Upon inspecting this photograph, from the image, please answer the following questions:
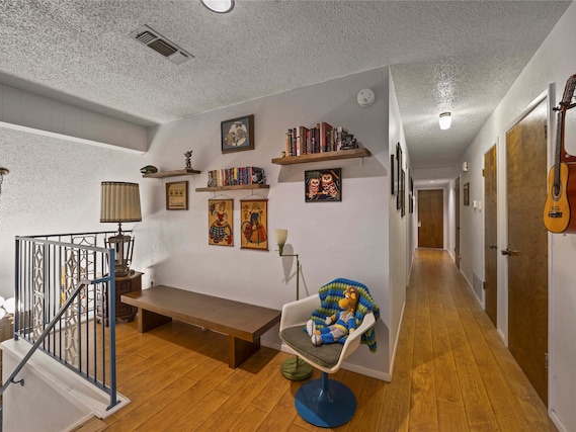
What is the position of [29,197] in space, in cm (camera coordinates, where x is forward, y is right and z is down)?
(323, -311, -22)

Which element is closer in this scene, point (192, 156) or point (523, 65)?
point (523, 65)

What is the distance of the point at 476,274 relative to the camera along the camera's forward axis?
3.61 metres

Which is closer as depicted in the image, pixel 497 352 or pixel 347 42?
pixel 347 42

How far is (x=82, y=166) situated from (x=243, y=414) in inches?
147

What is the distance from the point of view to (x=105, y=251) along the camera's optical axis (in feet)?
6.41

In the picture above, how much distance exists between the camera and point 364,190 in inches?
80.8

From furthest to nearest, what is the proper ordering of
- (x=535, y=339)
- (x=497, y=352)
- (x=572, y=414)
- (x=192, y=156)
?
(x=192, y=156) → (x=497, y=352) → (x=535, y=339) → (x=572, y=414)

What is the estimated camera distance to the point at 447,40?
1.67 m

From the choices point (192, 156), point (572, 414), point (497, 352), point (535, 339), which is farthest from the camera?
point (192, 156)

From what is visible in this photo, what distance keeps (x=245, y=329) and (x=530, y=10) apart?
9.43 ft

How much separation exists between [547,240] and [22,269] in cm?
493

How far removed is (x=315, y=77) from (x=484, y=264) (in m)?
3.10

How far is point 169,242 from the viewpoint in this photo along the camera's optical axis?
3.41 m

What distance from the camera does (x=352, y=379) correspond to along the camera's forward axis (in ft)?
6.55

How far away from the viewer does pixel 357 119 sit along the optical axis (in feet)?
6.83

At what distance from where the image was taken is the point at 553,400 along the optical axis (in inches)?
58.9

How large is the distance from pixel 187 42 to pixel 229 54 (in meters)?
0.28

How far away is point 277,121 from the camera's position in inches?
98.7

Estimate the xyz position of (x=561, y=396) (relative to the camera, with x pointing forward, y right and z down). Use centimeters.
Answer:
(141, 165, 109)

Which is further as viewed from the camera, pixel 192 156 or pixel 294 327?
pixel 192 156

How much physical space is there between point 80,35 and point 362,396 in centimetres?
319

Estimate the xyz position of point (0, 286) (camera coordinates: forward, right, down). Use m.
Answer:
(3.32, -3.54, 0.88)
